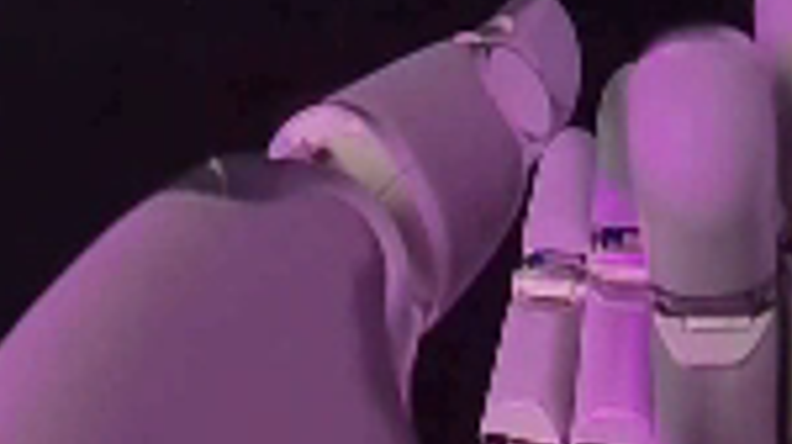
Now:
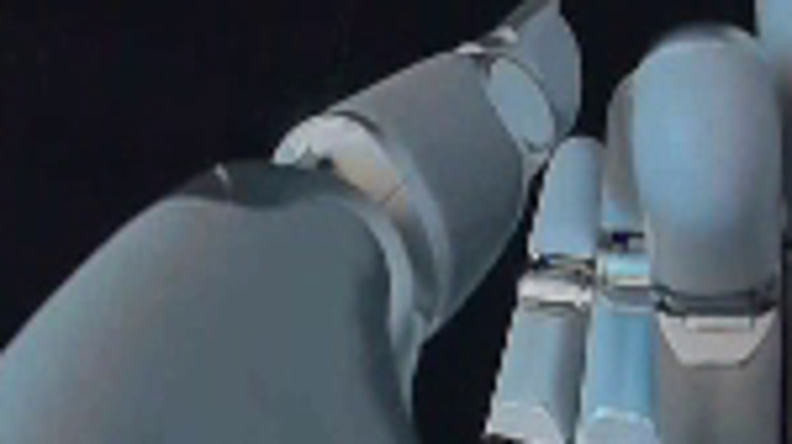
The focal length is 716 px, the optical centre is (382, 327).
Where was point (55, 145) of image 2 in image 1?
[66, 100]
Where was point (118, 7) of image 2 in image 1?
out of view
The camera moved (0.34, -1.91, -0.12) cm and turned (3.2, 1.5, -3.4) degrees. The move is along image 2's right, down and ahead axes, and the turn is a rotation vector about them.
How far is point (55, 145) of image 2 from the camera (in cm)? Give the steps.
Match in image 1: (66, 100)
Lens distortion: too large to triangulate
Depth by eye ≈ 70.8 cm
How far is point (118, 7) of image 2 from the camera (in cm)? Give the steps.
Match in image 1: out of view, so can't triangulate
Depth by eye ≈ 73.6 cm
